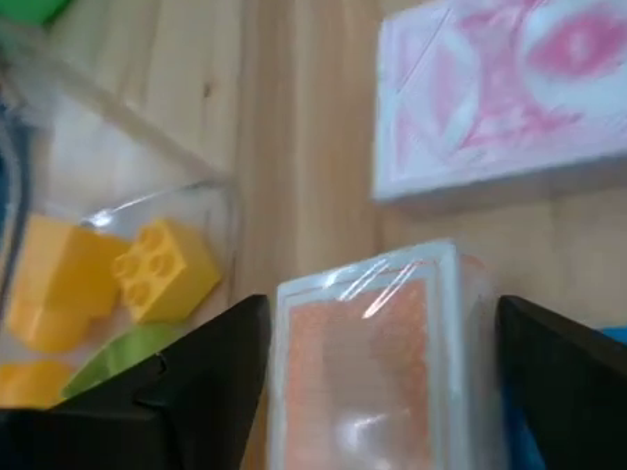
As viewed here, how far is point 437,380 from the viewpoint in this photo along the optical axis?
9.4 cm

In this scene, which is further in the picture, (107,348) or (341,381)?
(107,348)

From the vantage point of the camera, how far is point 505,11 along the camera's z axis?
0.124 meters

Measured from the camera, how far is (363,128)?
0.548 feet

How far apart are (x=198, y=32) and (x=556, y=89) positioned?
0.695 feet

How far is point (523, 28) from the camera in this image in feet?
0.392

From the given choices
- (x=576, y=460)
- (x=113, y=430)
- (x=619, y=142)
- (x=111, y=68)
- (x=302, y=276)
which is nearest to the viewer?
(x=113, y=430)

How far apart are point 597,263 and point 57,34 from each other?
445mm

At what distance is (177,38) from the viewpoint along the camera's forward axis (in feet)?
0.895

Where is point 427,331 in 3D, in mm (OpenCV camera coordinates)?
(25, 21, 98)

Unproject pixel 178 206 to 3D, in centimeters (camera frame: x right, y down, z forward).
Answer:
(-6.4, -1.4, 22.0)

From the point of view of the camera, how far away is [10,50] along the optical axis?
0.456 metres

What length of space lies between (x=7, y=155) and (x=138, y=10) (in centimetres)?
15.4

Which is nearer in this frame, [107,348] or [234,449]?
[234,449]

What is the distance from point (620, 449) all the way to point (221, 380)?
2.46 inches

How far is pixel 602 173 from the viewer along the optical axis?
0.104 metres

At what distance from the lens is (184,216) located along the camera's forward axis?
216 mm

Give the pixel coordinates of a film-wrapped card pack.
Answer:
(373,362)
